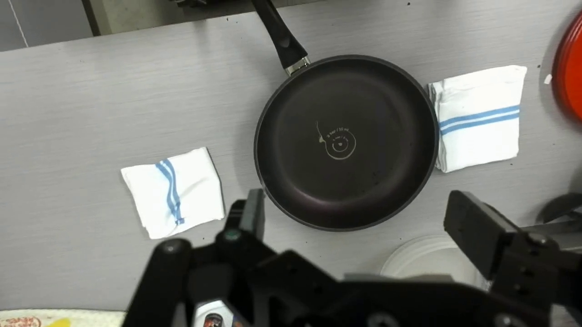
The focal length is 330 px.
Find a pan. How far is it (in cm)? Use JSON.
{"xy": [346, 134], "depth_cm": 60.6}
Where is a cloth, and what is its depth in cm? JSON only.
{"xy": [475, 98], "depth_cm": 58.0}
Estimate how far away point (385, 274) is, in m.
0.652
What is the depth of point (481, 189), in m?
0.656
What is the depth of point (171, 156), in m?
0.619
